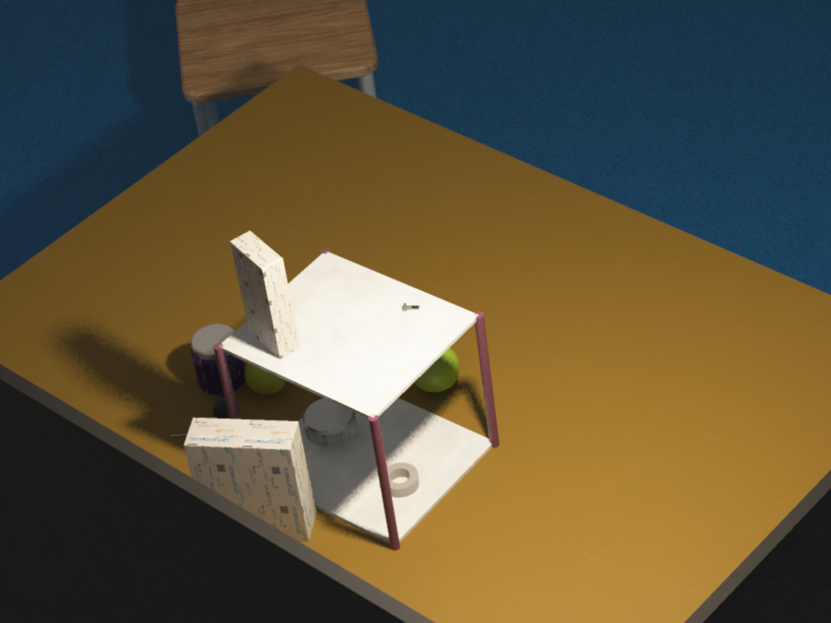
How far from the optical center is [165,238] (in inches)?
160.48

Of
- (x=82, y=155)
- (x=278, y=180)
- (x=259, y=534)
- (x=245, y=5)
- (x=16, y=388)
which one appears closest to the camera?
(x=259, y=534)

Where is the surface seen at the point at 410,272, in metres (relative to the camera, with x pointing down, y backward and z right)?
(-0.068, -3.930, -0.008)

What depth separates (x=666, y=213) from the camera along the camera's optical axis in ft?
17.252

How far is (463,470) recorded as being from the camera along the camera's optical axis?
3.545m

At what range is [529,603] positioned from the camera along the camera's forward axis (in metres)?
3.333

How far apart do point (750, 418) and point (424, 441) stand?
513 mm

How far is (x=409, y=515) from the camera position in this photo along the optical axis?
11.433ft

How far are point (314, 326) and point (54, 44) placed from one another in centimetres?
286.0

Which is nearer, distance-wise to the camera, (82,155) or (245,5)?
(245,5)

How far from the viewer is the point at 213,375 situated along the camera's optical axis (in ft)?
12.176

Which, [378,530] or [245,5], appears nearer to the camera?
[378,530]

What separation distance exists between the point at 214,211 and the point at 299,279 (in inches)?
25.29

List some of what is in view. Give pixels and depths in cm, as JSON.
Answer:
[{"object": "can", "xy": [328, 423], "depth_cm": 360.7}, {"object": "box", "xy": [255, 469], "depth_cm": 338.7}]

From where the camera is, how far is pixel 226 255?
4020 millimetres

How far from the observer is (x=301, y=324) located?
343.9 centimetres

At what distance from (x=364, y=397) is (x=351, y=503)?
10.89 inches

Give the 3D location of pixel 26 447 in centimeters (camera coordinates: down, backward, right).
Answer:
(18.6, -309.9, -53.0)
